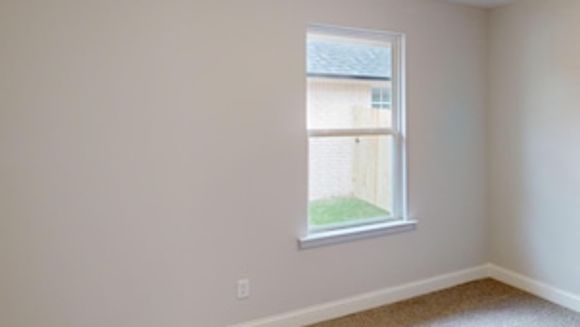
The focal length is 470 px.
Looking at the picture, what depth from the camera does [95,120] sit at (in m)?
2.81

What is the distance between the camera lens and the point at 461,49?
392 cm

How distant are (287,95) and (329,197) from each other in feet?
2.76

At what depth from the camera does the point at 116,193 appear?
2.86m

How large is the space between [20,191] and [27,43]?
76 cm

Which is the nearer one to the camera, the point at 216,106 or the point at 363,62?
the point at 216,106

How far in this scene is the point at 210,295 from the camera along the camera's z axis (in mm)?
3099

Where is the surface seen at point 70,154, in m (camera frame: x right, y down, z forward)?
(-1.15, -0.05, 2.77)

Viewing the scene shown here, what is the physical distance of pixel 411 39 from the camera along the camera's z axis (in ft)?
12.2

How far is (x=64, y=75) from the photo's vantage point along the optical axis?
2740mm

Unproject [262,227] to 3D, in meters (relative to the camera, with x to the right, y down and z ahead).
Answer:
(-0.16, 0.43, 3.23)

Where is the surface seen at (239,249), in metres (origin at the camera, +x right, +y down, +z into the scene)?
(-0.30, 0.56, 3.17)

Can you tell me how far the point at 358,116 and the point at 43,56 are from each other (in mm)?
2057

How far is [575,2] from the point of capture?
127 inches

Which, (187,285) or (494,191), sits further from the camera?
(494,191)

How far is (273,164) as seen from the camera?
3.25m

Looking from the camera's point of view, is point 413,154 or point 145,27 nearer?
point 145,27

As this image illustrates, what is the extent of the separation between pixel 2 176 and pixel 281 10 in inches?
73.3

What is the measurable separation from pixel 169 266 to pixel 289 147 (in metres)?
1.07

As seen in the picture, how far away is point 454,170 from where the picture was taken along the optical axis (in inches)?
155

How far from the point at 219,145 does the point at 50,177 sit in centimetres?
92
